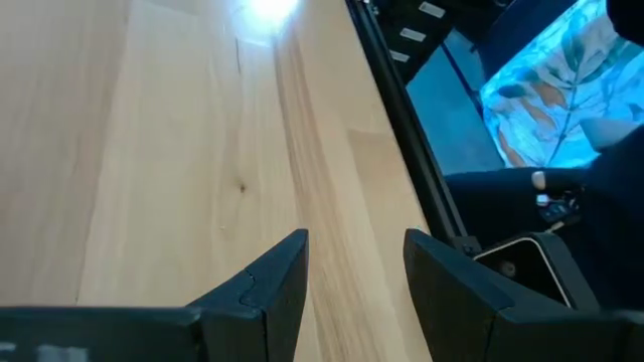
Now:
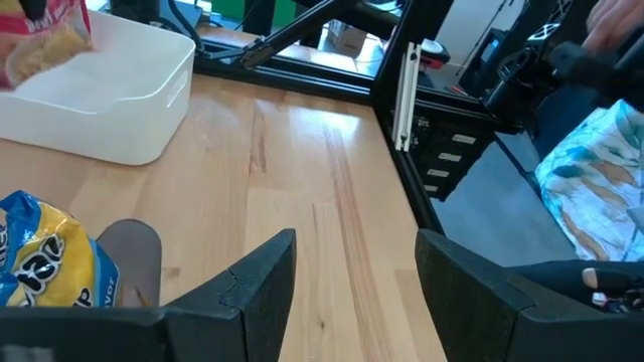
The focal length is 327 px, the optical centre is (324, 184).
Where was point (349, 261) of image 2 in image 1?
[286, 114]
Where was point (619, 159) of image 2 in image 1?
[557, 81]
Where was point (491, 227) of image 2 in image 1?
[434, 142]
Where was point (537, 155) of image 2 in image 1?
[484, 73]
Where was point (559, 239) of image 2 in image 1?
[493, 155]
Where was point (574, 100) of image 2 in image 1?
[527, 17]
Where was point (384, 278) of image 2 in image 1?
[333, 138]
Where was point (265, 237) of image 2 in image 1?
[157, 69]
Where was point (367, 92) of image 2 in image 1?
out of view
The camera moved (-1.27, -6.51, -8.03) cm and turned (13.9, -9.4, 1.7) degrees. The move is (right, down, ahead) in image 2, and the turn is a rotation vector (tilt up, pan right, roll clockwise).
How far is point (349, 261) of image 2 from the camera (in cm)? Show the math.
In image 1: (286, 114)
Lens distortion: small
Without the rotation = (286, 114) rotated by (-13.9, 9.4, -1.7) degrees = (339, 195)
Parallax in y = 195 − 261 = -66 px
Pixels from centre = 195 − 184 = 11 px
Depth = (focal length × move down − pixels from centre × move ahead) ÷ parallax = (327 × (-6.51) − 11 × (-8.03)) ÷ (-66) = (-2128.77 − (-88.33)) ÷ (-66) = -2040.44 ÷ (-66) = 30.9 cm
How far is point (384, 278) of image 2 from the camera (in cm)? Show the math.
In image 1: (333, 138)
Lens distortion: small
Without the rotation = (333, 138) rotated by (-13.9, 9.4, -1.7) degrees = (387, 217)
Parallax in y = 217 − 278 = -61 px
Pixels from centre = 217 − 184 = 33 px
Depth = (focal length × move down − pixels from centre × move ahead) ÷ parallax = (327 × (-6.51) − 33 × (-8.03)) ÷ (-61) = (-2128.77 − (-264.99)) ÷ (-61) = -1863.78 ÷ (-61) = 30.6 cm
